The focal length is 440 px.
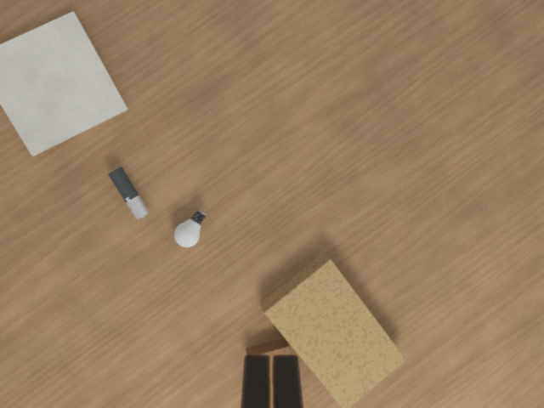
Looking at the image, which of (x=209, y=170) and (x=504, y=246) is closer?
(x=209, y=170)

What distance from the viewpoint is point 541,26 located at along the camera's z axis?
47.4cm

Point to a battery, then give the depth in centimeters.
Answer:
[128, 193], 40.2 centimeters

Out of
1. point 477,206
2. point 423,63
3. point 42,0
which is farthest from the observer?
point 477,206

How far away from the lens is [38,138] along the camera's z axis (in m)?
0.39

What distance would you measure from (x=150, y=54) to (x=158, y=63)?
1.1cm

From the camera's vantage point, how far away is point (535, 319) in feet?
1.69

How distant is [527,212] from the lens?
0.50 metres

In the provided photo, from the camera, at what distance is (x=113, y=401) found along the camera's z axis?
0.43m

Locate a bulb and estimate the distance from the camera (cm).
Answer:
[189,229], 40.8 cm

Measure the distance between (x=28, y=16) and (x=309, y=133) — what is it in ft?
0.90

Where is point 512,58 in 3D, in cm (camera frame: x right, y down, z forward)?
(26.0, -15.8, 47.2)

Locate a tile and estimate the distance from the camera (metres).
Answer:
(55, 84), 0.388 metres

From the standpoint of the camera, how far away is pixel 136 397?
1.441 feet

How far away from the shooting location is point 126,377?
1.427 feet

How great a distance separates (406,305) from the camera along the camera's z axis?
48.2 centimetres

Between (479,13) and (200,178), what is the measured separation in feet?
1.12

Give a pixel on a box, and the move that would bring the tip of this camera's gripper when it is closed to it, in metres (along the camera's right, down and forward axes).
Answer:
(332, 331), offset (0.061, 0.080, 0.308)

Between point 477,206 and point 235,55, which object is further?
point 477,206

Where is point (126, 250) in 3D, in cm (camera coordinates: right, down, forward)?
(-14.1, 4.5, 42.1)

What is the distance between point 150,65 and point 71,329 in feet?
0.86
